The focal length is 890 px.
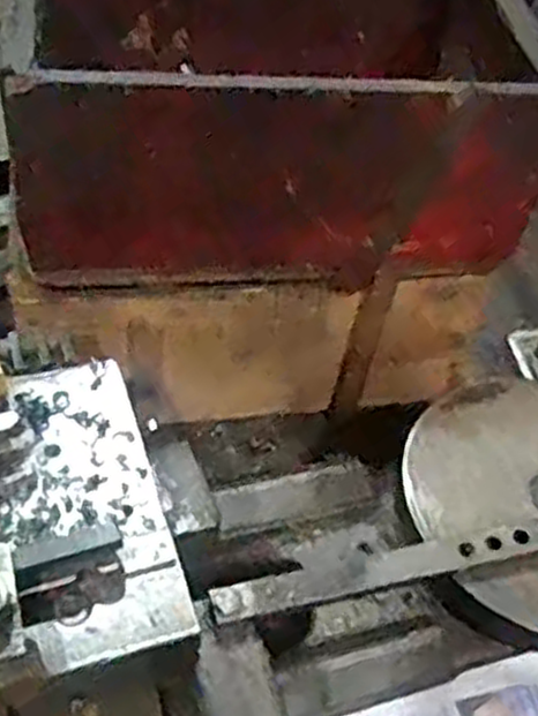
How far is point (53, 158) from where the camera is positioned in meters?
0.554

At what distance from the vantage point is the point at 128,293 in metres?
0.623

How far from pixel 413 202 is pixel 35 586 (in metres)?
0.352

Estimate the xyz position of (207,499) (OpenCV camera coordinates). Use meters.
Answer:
(-0.038, 0.086, 0.538)

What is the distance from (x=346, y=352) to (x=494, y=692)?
0.875 feet

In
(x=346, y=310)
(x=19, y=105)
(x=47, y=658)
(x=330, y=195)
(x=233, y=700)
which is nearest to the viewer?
(x=47, y=658)

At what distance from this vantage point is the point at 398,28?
747 mm

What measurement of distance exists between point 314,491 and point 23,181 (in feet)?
0.881

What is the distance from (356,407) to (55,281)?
28.9 cm

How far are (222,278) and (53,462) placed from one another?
20.8 cm

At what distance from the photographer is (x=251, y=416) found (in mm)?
742

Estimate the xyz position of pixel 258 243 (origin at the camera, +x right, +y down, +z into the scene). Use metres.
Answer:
(-0.008, -0.080, 0.623)

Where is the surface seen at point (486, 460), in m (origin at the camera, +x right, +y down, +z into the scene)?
(0.142, 0.067, 0.585)

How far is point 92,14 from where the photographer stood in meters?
0.682

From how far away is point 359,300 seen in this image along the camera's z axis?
0.664m

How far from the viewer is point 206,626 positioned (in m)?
0.484

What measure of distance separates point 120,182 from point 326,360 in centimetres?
22.1

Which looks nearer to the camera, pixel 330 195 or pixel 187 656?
pixel 187 656

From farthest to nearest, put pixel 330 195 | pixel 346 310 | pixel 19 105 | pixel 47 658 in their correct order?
pixel 346 310, pixel 330 195, pixel 19 105, pixel 47 658

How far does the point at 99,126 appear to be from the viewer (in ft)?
1.813

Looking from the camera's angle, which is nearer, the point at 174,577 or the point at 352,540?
the point at 174,577

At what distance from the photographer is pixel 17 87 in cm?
48.7

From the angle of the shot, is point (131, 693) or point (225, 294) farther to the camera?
point (225, 294)
